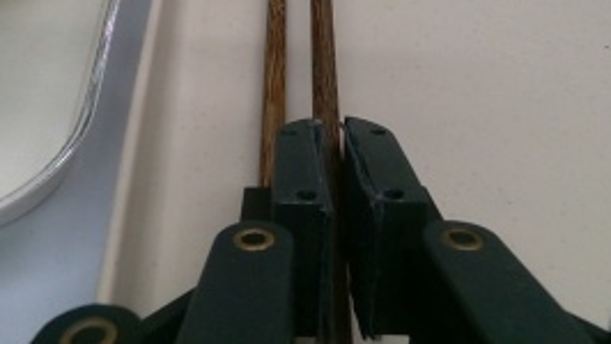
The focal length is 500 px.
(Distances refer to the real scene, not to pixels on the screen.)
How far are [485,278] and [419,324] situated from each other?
1.6cm

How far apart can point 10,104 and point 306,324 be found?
9.1 centimetres

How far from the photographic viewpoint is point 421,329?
2.97 inches

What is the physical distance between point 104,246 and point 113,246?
0.011 meters

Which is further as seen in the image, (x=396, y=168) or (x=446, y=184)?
(x=446, y=184)

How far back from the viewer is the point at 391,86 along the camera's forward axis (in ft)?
0.468

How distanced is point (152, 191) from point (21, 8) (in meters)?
0.072

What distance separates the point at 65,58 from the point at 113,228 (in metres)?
0.057

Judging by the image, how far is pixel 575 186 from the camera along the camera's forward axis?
0.446ft

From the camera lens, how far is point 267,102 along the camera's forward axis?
0.425 feet

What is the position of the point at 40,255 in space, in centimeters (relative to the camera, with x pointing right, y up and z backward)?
(-5.5, -1.8, -10.2)

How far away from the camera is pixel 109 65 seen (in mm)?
127

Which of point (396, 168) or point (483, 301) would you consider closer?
point (483, 301)

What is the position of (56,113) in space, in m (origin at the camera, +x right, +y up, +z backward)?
(-0.062, 0.014, -0.118)

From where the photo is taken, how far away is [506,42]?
0.531 ft

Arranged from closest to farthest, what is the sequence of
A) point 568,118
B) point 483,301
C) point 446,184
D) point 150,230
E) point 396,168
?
point 483,301 < point 396,168 < point 150,230 < point 446,184 < point 568,118

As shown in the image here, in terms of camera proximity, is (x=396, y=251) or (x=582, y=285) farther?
(x=582, y=285)

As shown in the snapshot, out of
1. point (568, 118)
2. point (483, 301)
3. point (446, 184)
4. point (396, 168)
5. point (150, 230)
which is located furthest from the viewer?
point (568, 118)

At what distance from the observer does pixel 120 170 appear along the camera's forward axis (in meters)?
0.102

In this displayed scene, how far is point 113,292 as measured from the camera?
8.9 cm

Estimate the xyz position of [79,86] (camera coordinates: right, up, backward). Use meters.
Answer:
(-0.059, 0.022, -0.124)

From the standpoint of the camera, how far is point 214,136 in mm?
123

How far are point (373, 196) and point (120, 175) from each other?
0.177 ft
